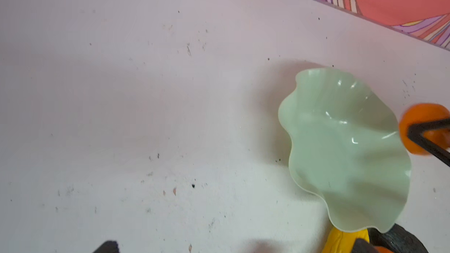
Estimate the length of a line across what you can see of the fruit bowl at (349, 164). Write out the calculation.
True size ≈ 21.8 cm
Edge pixels: (330, 68), (362, 229)
Apparent size = √((362 − 330)² + (229 − 68)²) = 164 px
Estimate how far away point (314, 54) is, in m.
0.48
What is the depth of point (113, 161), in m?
0.28
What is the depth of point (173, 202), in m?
0.29
